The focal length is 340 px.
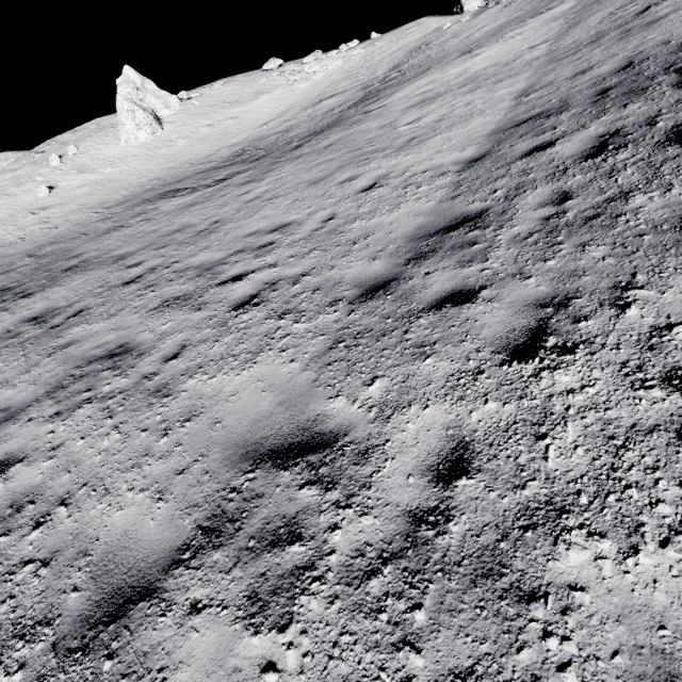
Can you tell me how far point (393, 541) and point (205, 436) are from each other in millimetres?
2221

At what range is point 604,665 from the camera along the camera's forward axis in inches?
66.2

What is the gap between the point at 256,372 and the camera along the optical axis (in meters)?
4.14

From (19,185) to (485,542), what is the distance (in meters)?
28.4

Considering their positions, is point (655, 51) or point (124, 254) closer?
point (655, 51)

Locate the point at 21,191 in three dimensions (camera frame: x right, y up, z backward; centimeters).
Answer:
(-1825, 856, -1950)

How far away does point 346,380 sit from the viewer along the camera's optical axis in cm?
353

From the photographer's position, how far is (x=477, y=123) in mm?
8375

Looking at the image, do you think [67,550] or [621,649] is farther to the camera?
[67,550]

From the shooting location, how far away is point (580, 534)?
2.06 metres

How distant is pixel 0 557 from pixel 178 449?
1.74 metres

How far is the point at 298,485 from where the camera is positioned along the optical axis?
2.88 meters

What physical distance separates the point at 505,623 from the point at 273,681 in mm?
1376

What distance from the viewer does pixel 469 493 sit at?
2412 millimetres

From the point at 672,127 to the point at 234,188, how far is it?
11.1 meters

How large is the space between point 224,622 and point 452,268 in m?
4.20

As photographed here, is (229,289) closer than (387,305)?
No

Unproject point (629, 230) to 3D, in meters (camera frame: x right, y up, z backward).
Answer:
(3.16, 1.21, -3.74)

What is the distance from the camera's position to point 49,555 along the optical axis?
9.95 feet

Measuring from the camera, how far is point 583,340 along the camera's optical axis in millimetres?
2932

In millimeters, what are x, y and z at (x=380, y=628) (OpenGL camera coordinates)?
(238, -1709, -2029)

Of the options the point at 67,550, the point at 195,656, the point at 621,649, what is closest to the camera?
the point at 621,649

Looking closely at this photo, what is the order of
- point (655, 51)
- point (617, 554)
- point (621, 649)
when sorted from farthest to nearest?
point (655, 51), point (617, 554), point (621, 649)
